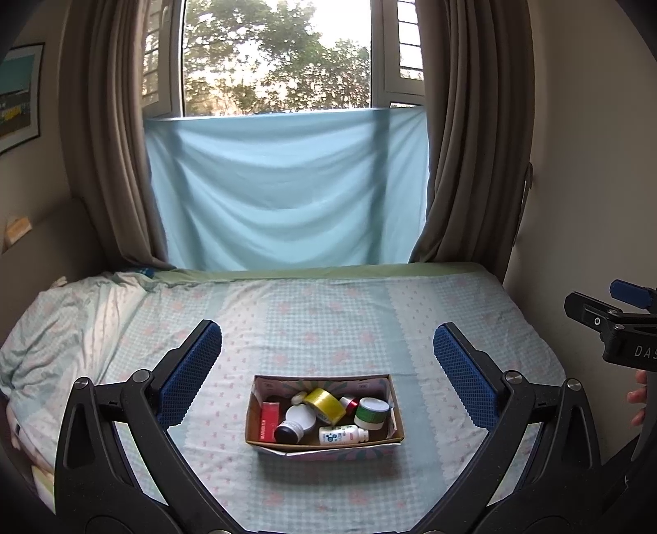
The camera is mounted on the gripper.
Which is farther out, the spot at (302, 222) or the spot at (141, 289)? the spot at (302, 222)
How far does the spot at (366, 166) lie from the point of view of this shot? 103.6 centimeters
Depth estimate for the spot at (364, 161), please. 102.5 centimeters
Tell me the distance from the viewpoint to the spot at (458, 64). 60.9 centimeters
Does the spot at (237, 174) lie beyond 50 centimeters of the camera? yes
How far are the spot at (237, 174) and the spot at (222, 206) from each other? 17.4 centimeters
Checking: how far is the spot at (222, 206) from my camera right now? 109.0 centimeters
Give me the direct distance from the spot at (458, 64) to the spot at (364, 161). 57.1 centimeters
